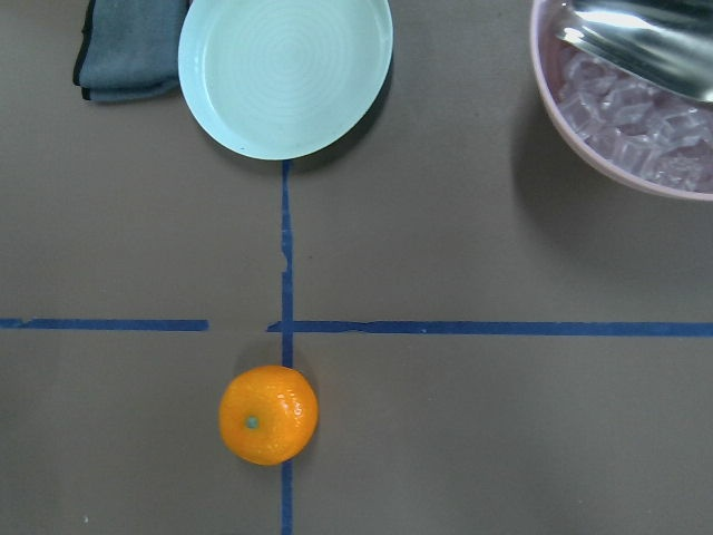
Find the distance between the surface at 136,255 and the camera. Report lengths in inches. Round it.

18 inches

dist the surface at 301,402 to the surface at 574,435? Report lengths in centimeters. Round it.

20 centimeters

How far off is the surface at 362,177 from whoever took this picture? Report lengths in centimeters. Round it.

42 centimeters

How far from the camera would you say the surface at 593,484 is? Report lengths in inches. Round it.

15 inches

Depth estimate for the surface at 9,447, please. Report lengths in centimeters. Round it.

49 centimeters

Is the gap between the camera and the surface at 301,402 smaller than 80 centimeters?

Yes

